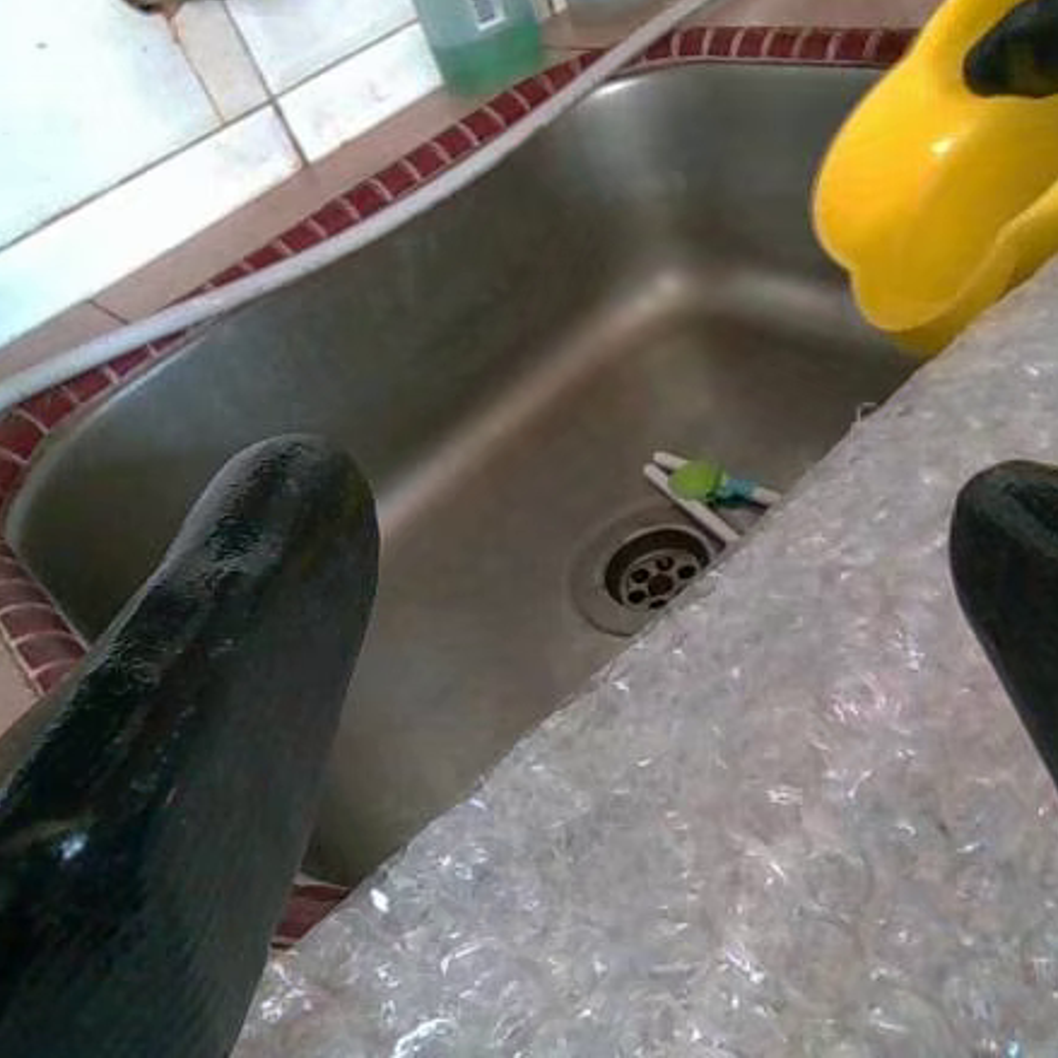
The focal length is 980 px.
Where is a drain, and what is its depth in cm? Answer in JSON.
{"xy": [644, 557], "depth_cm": 47.3}
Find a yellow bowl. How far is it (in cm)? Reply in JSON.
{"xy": [950, 191], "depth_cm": 34.3}
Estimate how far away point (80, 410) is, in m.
0.400
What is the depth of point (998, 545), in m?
0.098
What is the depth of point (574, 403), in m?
0.560
